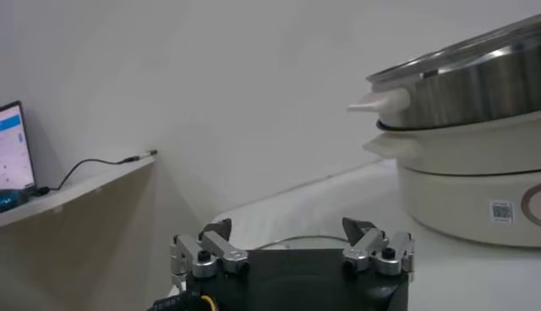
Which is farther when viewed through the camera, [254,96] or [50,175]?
[50,175]

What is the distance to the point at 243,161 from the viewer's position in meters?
0.74

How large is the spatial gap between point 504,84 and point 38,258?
3.882 feet

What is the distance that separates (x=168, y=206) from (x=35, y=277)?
1.720 ft

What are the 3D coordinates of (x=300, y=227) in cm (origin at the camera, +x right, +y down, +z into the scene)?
(5.1, 12.9, 51.7)

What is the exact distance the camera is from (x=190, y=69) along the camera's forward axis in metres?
0.70

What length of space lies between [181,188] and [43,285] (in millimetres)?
585

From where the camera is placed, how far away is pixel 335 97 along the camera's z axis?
27.05 inches

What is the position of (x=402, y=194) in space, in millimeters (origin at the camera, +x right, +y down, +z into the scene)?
(194, 55, 414)

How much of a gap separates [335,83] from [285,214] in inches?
13.31

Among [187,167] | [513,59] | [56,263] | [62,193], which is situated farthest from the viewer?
[56,263]

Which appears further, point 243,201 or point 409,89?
point 243,201

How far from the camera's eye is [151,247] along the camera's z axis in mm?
817

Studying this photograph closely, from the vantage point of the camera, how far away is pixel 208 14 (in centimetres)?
66.6

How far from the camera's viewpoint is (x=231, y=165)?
0.74 m

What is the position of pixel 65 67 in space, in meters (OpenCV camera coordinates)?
(-0.546, -0.239, 0.722)

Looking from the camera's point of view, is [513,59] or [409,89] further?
[409,89]

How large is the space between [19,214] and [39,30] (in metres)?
0.54

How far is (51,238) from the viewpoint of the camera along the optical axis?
0.84 m

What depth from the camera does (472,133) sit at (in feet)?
0.90

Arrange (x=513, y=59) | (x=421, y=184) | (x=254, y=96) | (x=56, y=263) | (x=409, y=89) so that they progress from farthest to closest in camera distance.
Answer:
(x=56, y=263), (x=254, y=96), (x=421, y=184), (x=409, y=89), (x=513, y=59)

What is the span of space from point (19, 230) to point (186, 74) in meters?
0.72

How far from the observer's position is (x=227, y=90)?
2.305ft
